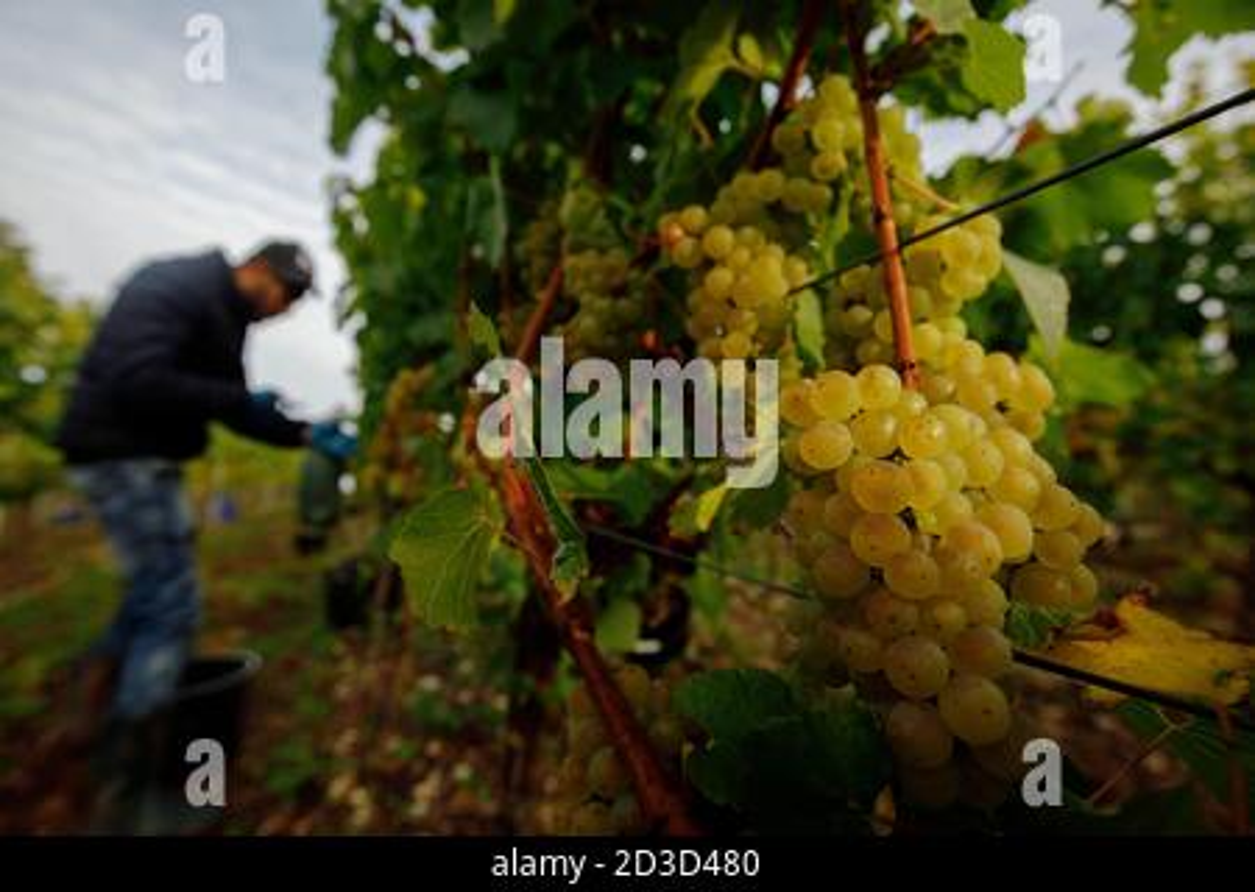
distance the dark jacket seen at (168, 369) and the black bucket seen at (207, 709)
886 millimetres.

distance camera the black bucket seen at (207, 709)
2313 millimetres.

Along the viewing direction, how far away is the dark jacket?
2284 millimetres.

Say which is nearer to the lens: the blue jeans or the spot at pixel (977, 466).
The spot at pixel (977, 466).

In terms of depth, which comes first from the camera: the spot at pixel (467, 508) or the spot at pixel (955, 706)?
The spot at pixel (955, 706).

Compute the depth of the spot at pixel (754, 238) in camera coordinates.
854 millimetres.

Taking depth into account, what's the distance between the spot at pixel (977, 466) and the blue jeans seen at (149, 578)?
2238 millimetres.

